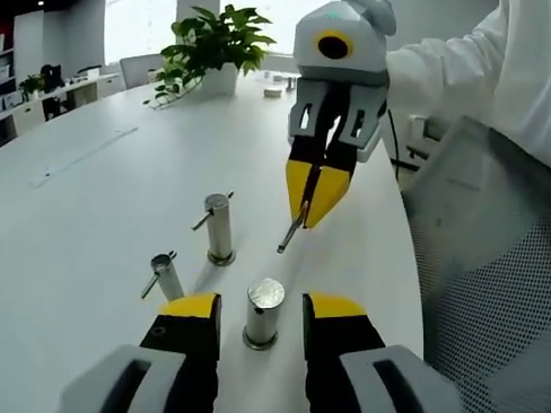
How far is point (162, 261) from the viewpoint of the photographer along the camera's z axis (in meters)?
0.130

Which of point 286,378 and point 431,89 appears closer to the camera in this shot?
point 286,378

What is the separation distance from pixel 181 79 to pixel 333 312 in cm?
82.2

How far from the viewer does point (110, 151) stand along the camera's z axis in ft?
1.243

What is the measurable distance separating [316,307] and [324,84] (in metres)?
0.174

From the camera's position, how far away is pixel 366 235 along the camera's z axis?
26.3 cm

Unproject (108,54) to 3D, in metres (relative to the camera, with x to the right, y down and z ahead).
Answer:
(-2.790, -2.547, 2.696)

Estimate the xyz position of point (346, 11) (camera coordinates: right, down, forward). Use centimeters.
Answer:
(5.4, -13.7, 12.4)

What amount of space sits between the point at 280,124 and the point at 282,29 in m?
2.144

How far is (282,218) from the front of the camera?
275mm

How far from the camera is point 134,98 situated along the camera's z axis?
2.563ft

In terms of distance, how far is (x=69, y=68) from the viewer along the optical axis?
2.961m

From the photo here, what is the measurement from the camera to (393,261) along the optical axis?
23.1 centimetres

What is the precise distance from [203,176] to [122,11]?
419.8 cm

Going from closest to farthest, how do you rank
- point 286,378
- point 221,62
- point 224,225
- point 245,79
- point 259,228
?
point 286,378 → point 224,225 → point 259,228 → point 221,62 → point 245,79

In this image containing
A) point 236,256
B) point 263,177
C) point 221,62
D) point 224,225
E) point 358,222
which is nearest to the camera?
point 224,225

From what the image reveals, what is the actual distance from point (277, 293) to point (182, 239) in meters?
0.146

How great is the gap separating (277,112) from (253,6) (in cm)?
222.9

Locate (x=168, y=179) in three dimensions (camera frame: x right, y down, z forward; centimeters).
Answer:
(-15.2, -3.7, 31.6)

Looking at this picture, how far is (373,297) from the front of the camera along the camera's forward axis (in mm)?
195

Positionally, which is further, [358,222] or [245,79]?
[245,79]

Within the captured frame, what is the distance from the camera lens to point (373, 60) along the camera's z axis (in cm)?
14.2

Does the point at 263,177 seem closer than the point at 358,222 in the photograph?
No
